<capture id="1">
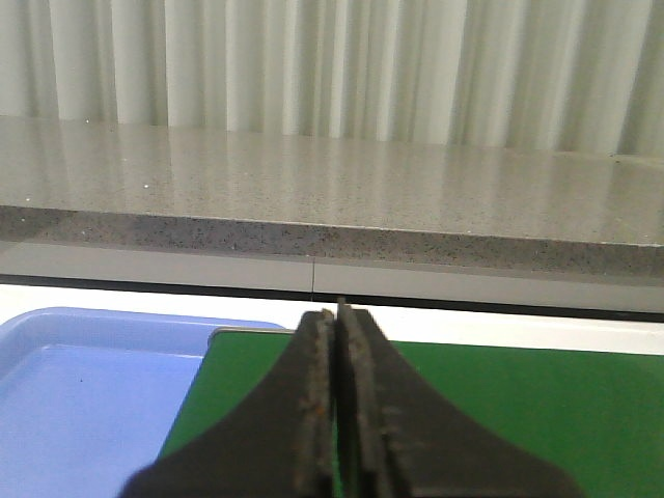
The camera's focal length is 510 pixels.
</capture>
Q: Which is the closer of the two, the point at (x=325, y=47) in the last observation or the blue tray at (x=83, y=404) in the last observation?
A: The nearer to the camera, of the point at (x=325, y=47) in the last observation and the blue tray at (x=83, y=404) in the last observation, is the blue tray at (x=83, y=404) in the last observation.
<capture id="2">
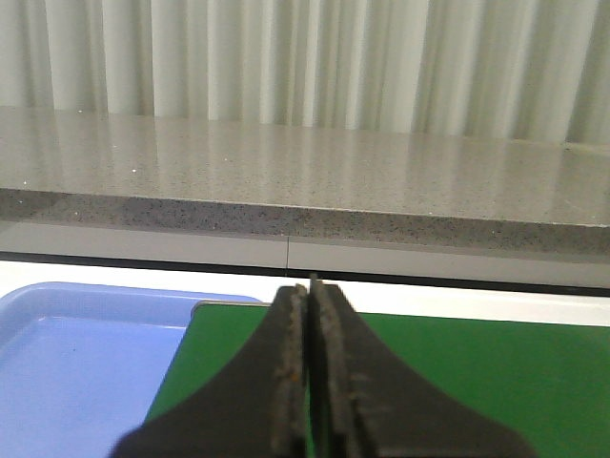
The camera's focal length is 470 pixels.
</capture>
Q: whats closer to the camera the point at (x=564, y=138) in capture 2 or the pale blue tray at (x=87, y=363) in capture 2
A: The point at (x=564, y=138) in capture 2 and the pale blue tray at (x=87, y=363) in capture 2 differ in depth, and the closer of them is the pale blue tray at (x=87, y=363) in capture 2.
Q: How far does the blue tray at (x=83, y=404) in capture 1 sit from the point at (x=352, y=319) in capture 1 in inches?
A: The segment joining the point at (x=352, y=319) in capture 1 and the blue tray at (x=83, y=404) in capture 1 has a length of 14.3 in.
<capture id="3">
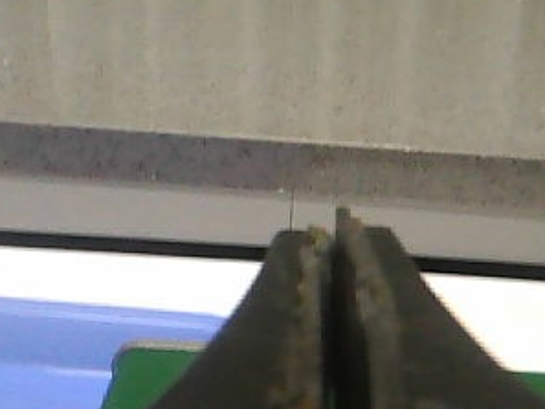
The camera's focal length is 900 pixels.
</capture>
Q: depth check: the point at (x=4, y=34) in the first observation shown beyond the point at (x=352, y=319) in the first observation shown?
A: Yes.
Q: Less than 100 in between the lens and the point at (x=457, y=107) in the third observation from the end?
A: Yes.
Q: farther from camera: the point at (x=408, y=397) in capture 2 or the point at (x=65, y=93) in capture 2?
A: Comparing how far the point at (x=408, y=397) in capture 2 and the point at (x=65, y=93) in capture 2 are from the camera, the farther is the point at (x=65, y=93) in capture 2.
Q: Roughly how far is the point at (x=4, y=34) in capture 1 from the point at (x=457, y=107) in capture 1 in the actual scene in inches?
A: The vector from the point at (x=4, y=34) in capture 1 to the point at (x=457, y=107) in capture 1 has a length of 36.4 in.
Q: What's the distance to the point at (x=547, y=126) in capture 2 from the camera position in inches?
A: In camera coordinates, the point at (x=547, y=126) in capture 2 has a depth of 41.4 in.
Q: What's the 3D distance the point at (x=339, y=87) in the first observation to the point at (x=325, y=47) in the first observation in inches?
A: From the point at (x=339, y=87) in the first observation to the point at (x=325, y=47) in the first observation it is 3.4 in.
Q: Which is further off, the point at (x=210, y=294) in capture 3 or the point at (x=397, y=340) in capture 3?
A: Of the point at (x=210, y=294) in capture 3 and the point at (x=397, y=340) in capture 3, the one sitting further away is the point at (x=210, y=294) in capture 3.
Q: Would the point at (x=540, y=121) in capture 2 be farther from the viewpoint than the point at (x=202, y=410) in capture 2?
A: Yes.
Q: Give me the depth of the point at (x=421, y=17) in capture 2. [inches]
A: The range from the camera to the point at (x=421, y=17) in capture 2 is 39.0 in.
